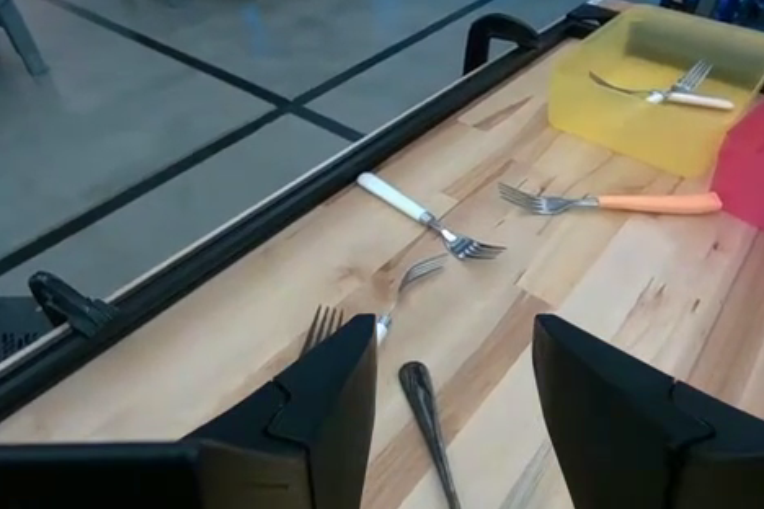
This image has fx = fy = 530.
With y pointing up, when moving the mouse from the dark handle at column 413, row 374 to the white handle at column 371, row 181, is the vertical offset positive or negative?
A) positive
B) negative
A)
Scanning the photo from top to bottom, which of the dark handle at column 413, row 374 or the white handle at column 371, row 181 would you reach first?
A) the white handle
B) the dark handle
A)
